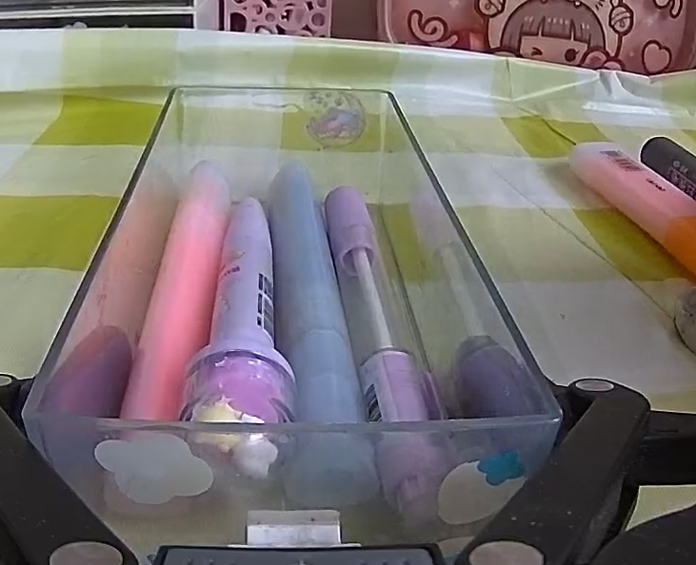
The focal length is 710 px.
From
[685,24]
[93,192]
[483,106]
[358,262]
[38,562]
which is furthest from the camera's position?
[685,24]

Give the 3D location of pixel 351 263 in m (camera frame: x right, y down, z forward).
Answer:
(0.001, -0.005, 0.186)

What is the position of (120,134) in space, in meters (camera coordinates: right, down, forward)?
(-0.100, -0.064, 0.298)

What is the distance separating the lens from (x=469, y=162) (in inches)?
11.55

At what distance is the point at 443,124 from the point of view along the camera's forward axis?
0.337 metres

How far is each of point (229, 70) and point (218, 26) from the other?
0.102 meters

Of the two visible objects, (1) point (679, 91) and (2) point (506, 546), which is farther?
(1) point (679, 91)

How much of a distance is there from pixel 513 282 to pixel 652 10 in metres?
0.293

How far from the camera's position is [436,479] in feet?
0.332

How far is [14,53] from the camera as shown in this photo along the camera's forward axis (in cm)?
29.1

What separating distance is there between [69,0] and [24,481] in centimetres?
30.7

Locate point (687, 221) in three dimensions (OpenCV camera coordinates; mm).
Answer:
(114, -17, 220)

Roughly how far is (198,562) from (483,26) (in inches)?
15.34

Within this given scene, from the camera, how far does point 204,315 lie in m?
0.157

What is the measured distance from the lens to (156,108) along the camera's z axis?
0.329m

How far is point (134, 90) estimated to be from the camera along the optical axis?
32.7 cm

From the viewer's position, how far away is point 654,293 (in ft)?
0.675

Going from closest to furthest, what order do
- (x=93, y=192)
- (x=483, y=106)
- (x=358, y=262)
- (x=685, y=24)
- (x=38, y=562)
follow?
(x=38, y=562) < (x=358, y=262) < (x=93, y=192) < (x=483, y=106) < (x=685, y=24)

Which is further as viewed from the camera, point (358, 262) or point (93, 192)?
point (93, 192)

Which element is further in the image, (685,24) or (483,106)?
(685,24)

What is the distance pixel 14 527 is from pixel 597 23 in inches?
16.75

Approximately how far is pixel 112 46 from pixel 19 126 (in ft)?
0.194

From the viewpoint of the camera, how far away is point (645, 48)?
41.1cm
